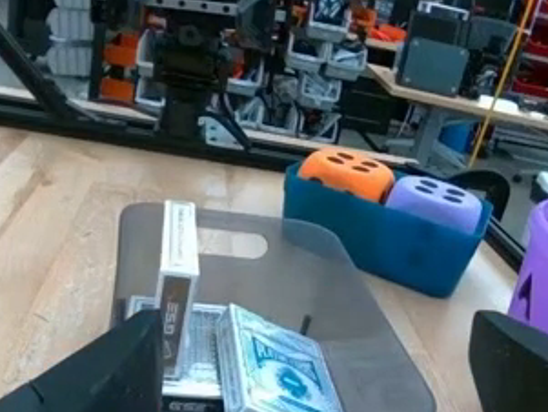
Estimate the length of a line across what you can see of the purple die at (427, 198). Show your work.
True size ≈ 7.6 cm
Endpoints: (393, 186), (479, 216)
Size in the image = sqrt((479 - 393)^2 + (216 - 186)^2) = 91 px
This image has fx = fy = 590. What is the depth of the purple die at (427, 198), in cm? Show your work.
Distance from the camera = focal length * true size / size in the image = 590 * 7.6 / 91 = 49.3 cm
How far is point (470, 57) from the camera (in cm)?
239.0
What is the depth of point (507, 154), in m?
4.622
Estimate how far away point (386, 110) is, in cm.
410.8
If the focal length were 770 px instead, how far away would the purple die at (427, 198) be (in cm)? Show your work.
Distance from the camera = focal length * true size / size in the image = 770 * 7.6 / 91 = 64.3 cm
